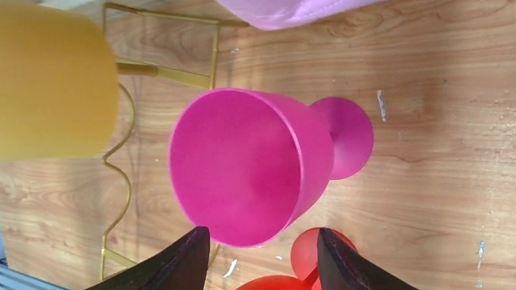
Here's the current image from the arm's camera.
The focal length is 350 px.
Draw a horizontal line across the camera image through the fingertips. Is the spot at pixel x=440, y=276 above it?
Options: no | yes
no
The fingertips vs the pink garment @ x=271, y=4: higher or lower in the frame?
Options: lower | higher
lower
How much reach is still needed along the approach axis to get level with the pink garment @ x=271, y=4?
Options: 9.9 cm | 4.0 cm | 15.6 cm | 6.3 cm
6.3 cm
